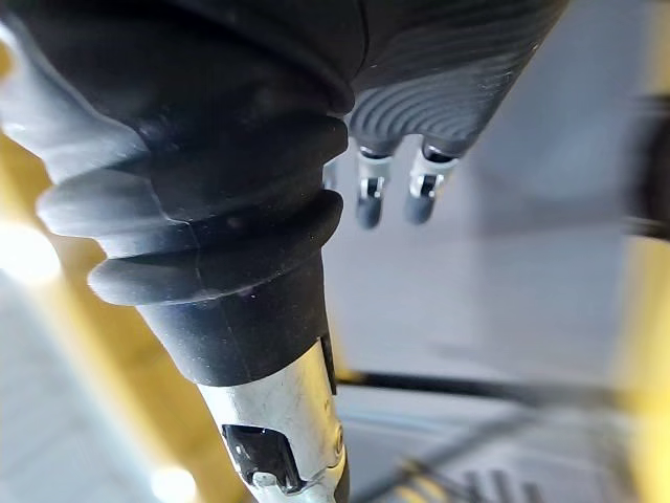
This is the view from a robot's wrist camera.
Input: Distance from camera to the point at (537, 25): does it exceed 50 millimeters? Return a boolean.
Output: true
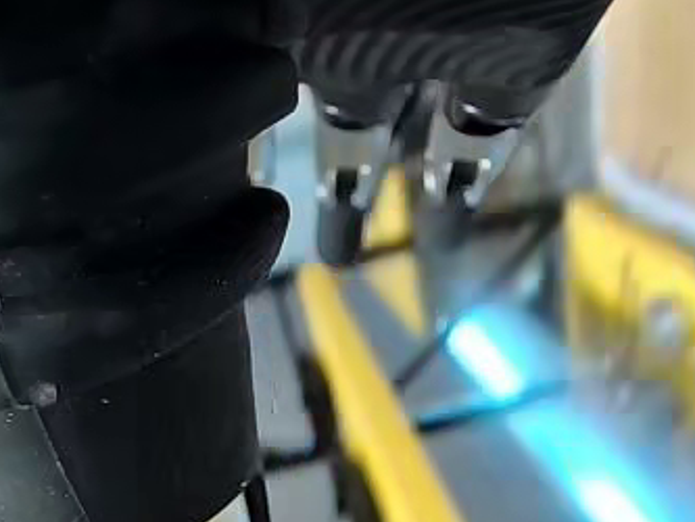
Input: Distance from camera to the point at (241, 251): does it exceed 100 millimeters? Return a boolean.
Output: false
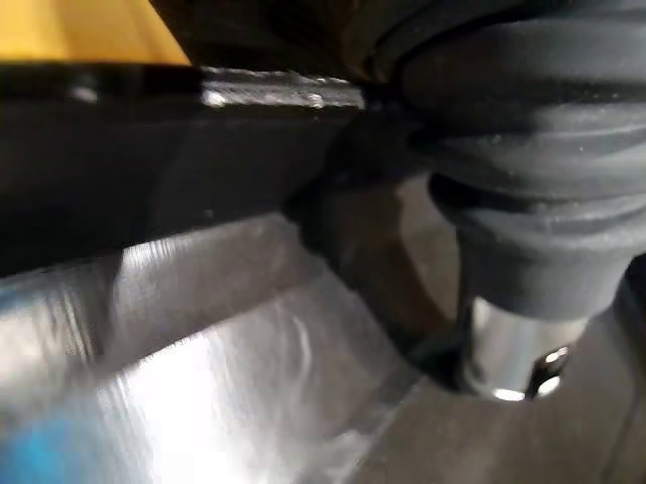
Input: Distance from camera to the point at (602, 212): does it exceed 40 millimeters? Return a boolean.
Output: true
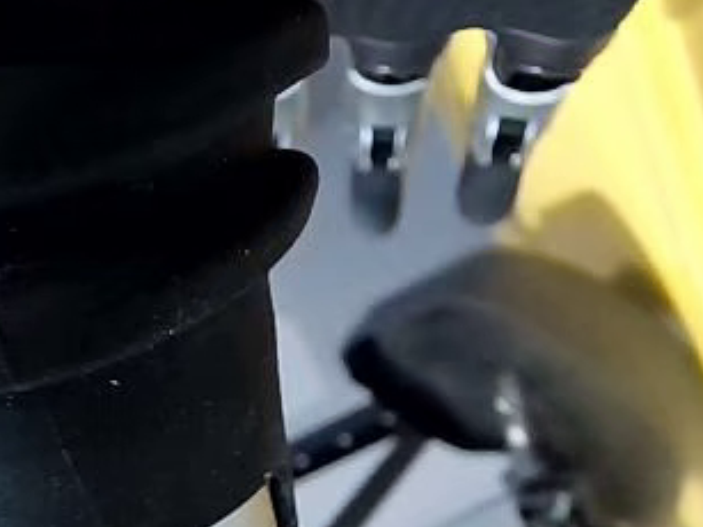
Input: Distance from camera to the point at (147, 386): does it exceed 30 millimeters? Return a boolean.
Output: true
